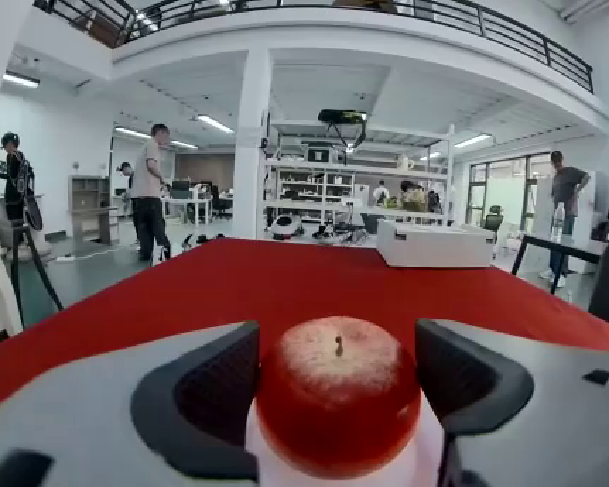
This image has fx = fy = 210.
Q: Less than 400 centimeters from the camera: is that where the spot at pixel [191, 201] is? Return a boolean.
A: False
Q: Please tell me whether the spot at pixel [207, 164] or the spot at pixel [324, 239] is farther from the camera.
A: The spot at pixel [207, 164]
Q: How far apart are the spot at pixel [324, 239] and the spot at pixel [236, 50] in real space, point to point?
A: 226 centimeters
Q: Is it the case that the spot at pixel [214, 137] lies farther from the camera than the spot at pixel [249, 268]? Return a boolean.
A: True
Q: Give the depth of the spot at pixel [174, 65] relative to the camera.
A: 197 centimeters
